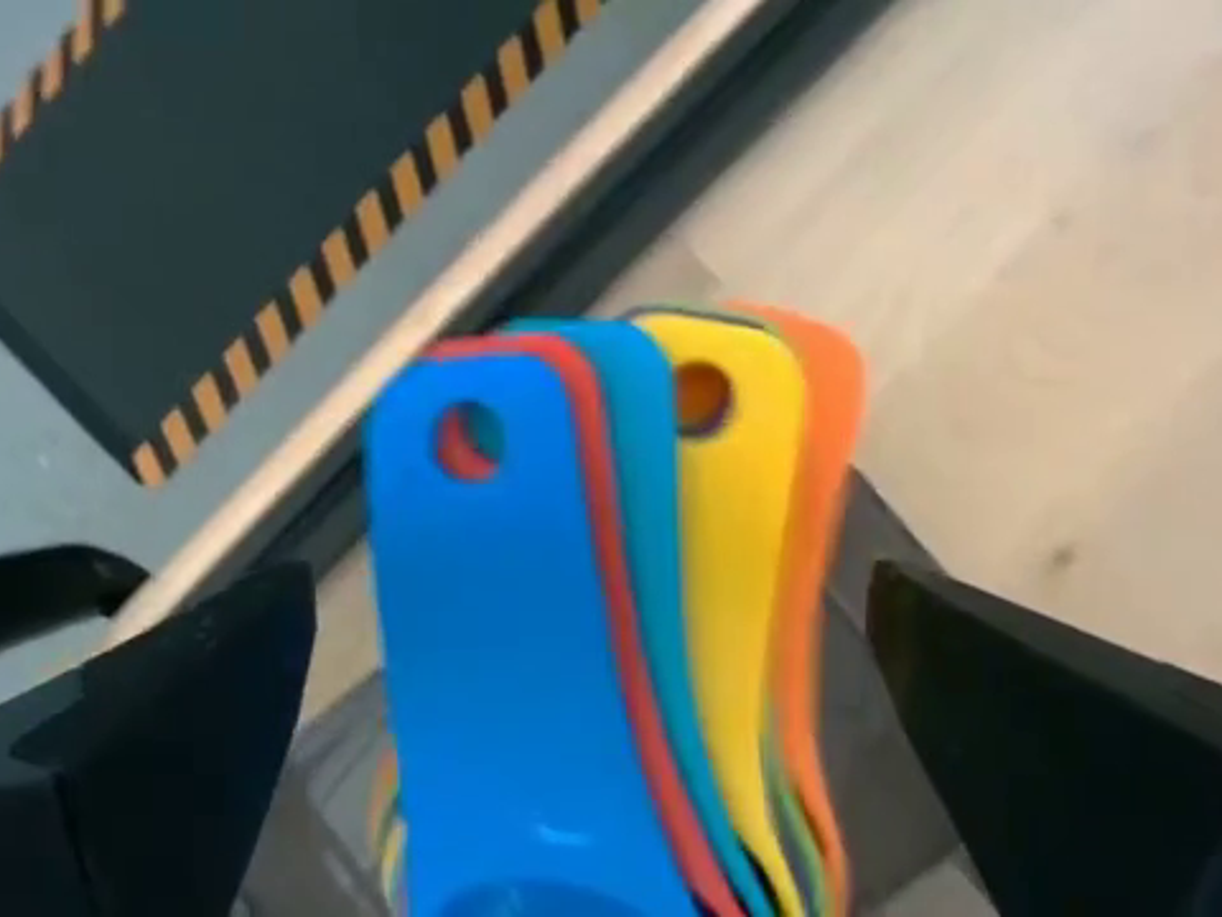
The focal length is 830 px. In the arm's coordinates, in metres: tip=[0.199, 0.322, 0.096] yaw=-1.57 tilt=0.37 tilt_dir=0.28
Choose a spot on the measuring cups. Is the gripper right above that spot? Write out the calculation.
Measuring cups: at (596, 612)
Where the gripper would land: (602, 610)
Gap right in the image ≈ -0.001 m
Gap up in the image ≈ 0.000 m
Image right, in the arm's axes = (cos(yaw), sin(yaw)) = (cos(-1.57), sin(-1.57)) = (0.001, -1.000)
Image up, in the arm's axes = (-sin(yaw), cos(yaw)) = (1.000, 0.001)
Move = gap right * image right + gap up * image up = -0.001 * (0.001, -1.000) + 0.000 * (1.000, 0.001) = (0.000, 0.001) m
Goal = tip + move = (0.199, 0.322) + (0.000, 0.001) = (0.199, 0.323) m
Distance to move = sqrt(0.000^2 + 0.001^2) = 0.001 m
Lined up (within 0.02 m)? 0.001 < 0.02, so yes
